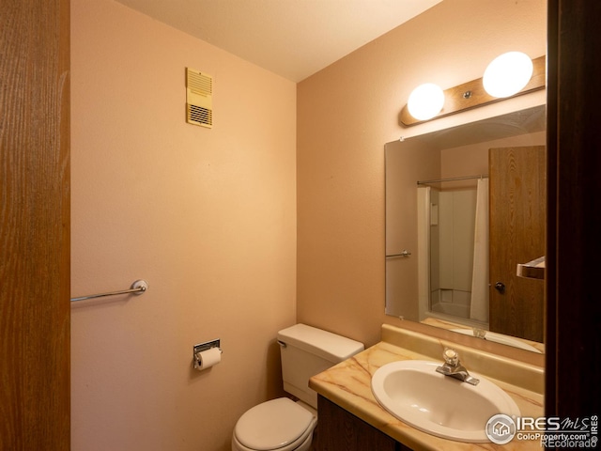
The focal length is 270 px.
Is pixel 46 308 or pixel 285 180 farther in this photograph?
pixel 285 180

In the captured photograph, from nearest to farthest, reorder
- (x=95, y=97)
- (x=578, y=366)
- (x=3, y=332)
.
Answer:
(x=578, y=366)
(x=3, y=332)
(x=95, y=97)

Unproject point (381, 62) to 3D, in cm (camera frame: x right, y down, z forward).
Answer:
(43, -86, 143)

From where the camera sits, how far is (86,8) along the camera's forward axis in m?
1.13

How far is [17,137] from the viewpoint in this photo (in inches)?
20.0

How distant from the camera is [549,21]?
0.33m

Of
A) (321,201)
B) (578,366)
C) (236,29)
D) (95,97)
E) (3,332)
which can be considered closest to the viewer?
(578,366)

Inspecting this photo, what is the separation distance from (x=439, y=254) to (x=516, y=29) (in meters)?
0.92

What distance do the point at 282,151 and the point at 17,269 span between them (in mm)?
1509

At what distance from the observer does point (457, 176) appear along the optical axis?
47.7 inches

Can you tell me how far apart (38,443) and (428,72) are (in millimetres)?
1752

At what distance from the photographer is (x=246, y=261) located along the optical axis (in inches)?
65.3

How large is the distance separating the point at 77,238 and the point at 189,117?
2.49 feet

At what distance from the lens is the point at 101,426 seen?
3.85ft

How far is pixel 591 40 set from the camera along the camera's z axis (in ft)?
0.92

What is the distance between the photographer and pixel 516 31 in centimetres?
103

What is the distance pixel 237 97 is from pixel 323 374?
5.02 feet

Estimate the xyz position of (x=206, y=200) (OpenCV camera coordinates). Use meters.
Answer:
(-0.52, -0.14, 1.49)

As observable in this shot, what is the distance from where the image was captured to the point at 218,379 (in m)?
1.53

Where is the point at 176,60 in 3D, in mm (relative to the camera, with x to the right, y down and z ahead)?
(-632, -838, 1377)

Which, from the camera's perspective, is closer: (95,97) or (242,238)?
(95,97)

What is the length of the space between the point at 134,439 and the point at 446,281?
162 centimetres

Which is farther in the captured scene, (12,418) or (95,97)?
(95,97)
